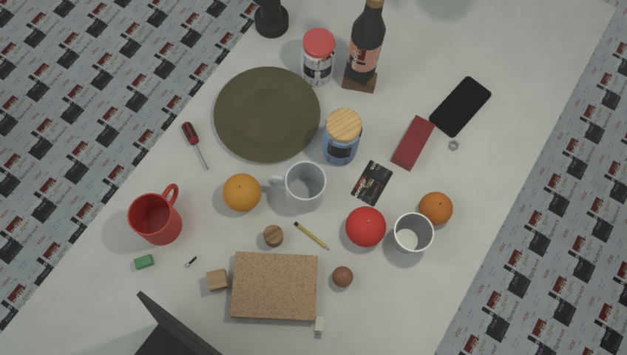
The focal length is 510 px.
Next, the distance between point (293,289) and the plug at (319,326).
0.08 metres
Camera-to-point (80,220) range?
1.84 metres
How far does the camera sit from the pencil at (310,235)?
0.99 metres
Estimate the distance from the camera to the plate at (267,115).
1.08 metres
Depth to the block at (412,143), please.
1.03 metres
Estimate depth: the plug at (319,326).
0.94 metres
